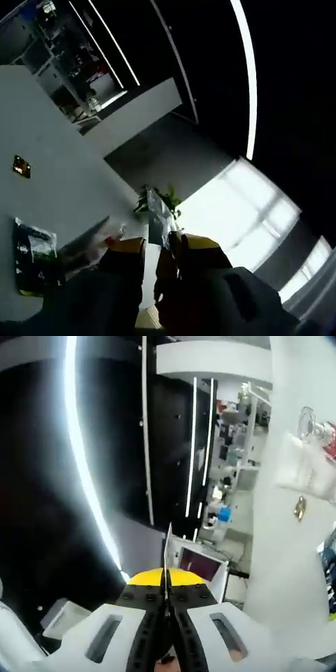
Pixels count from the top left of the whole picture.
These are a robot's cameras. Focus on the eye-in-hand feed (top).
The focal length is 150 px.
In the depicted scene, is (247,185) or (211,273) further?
(247,185)

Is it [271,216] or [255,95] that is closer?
[255,95]

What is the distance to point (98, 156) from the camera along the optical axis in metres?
1.164

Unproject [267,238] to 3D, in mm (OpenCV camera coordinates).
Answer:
(1666, 1146, 1826)

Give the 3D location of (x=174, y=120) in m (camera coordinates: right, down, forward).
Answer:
(0.194, -1.310, 3.972)

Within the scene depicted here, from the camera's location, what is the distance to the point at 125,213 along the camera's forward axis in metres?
0.876

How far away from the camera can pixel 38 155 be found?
361 millimetres

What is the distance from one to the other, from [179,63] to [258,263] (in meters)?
3.850

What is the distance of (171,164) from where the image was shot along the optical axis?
125.37 inches

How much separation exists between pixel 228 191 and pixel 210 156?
838 millimetres

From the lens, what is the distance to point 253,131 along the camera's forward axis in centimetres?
192.6

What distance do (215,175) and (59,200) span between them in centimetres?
275.8

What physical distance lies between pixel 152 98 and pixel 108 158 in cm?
186.2

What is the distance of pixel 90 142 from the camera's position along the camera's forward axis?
8.737 feet

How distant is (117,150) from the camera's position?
365.3 cm

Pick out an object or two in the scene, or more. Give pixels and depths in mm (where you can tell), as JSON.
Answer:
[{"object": "sachet", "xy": [33, 255]}, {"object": "potted plant", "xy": [171, 198], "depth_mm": 1164}, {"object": "bottles", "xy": [96, 245], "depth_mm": 243}]

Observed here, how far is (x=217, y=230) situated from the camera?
224.8 cm

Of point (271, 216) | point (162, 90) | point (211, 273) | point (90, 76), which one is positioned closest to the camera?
point (211, 273)
